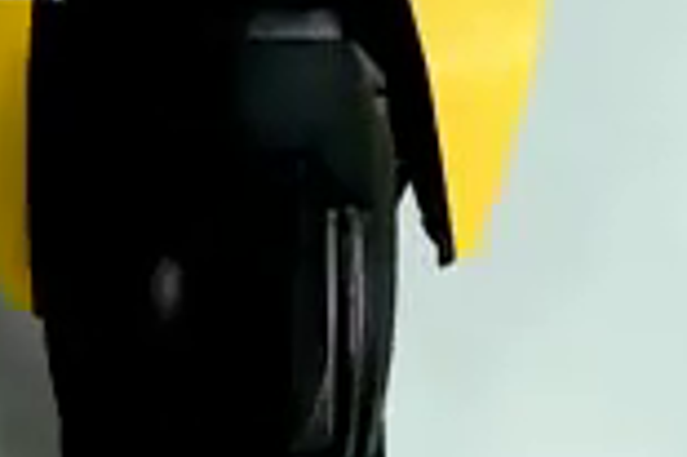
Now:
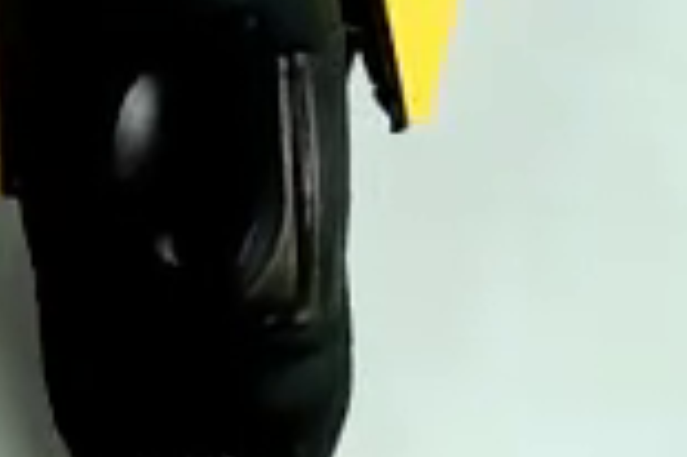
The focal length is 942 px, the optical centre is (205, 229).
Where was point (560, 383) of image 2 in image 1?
out of view
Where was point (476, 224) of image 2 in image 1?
[497, 322]
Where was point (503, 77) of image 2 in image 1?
[524, 168]
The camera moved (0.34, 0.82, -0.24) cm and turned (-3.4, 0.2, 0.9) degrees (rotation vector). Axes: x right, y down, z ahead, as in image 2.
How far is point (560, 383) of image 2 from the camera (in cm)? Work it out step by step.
In image 1: out of view, so can't triangulate
Estimated depth ≈ 16.1 cm
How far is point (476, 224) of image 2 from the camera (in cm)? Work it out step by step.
In image 1: (497, 322)
Lens distortion: too large to triangulate
Estimated depth ≈ 19.0 cm
